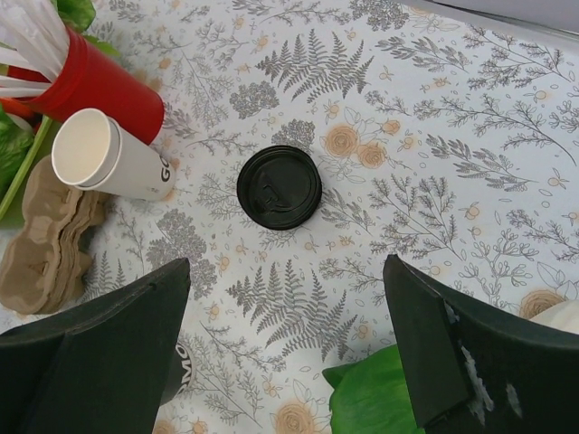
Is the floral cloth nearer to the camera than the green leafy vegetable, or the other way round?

Measured from the camera, the closer of the green leafy vegetable and the floral cloth is the green leafy vegetable.

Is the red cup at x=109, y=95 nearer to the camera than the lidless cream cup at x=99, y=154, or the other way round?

Measured from the camera, the closer of the lidless cream cup at x=99, y=154 and the red cup at x=109, y=95 is the lidless cream cup.

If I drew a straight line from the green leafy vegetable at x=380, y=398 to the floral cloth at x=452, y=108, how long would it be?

Taking depth into account, the green leafy vegetable and the floral cloth are 29.6cm apart.

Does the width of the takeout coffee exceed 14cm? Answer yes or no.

no

